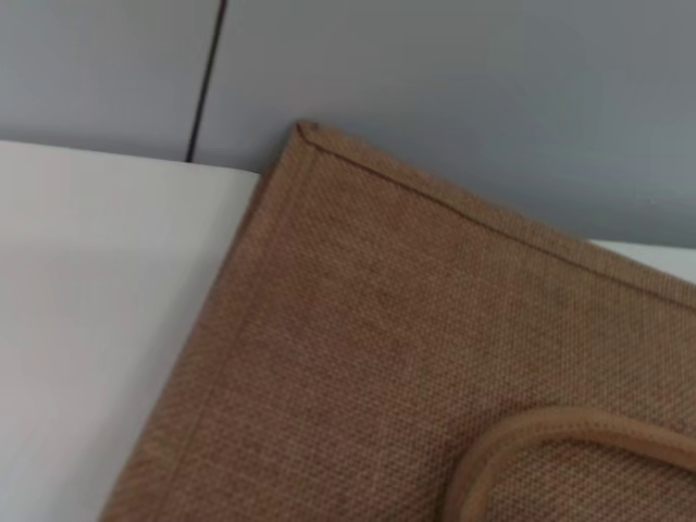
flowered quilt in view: NO.
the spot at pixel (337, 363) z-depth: 25.9 cm.
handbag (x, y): (413, 337)
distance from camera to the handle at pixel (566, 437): 26.5 cm.
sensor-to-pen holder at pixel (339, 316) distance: Not in the image.
